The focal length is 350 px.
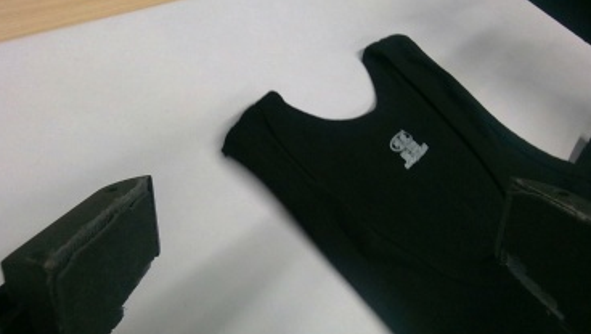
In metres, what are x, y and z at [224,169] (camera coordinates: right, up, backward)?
(-0.040, -0.001, -0.198)

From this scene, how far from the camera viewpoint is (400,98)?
277 millimetres

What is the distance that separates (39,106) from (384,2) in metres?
0.32

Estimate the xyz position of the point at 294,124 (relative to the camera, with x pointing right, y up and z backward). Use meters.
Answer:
(0.000, 0.028, -0.226)

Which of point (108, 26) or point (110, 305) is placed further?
point (108, 26)

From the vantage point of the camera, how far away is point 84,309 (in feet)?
0.20

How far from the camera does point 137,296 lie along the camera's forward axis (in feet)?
0.50

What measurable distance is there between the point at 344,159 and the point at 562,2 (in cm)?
51.4

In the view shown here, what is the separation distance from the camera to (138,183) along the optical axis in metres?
0.08

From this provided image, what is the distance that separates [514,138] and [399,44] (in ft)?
0.42

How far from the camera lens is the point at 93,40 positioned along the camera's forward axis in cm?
21.8

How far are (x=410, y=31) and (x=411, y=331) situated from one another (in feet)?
0.93

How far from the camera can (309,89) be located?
0.836ft

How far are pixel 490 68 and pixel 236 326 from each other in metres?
0.35

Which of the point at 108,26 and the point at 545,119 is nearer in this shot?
the point at 108,26

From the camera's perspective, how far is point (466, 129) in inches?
11.07

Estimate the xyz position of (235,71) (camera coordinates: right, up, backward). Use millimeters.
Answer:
(-42, 67, -242)

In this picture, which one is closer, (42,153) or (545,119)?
(42,153)

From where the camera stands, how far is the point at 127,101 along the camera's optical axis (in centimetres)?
20.3

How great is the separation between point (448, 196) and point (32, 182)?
0.787ft

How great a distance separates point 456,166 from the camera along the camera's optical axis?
0.26 metres

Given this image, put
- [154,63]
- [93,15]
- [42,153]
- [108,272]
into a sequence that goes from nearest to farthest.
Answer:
[108,272], [42,153], [154,63], [93,15]

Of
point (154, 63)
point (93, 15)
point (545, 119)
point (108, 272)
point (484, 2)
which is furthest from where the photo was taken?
point (484, 2)
